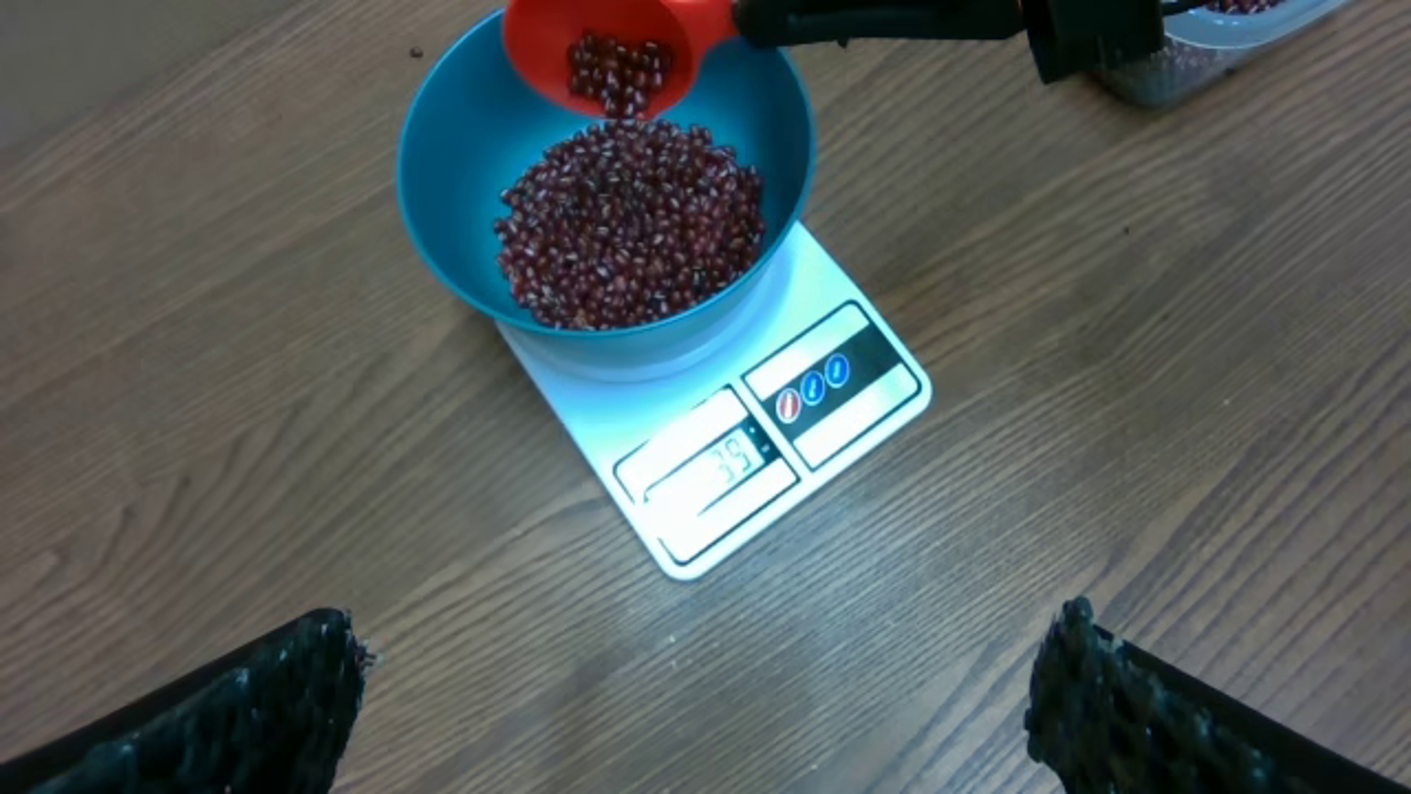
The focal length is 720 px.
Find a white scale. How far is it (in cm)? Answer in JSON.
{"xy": [717, 431], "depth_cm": 33.1}
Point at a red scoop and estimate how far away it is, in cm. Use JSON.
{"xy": [552, 31], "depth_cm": 24.9}
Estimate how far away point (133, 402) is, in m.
0.373
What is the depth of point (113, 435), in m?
0.368
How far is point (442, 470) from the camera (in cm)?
35.2
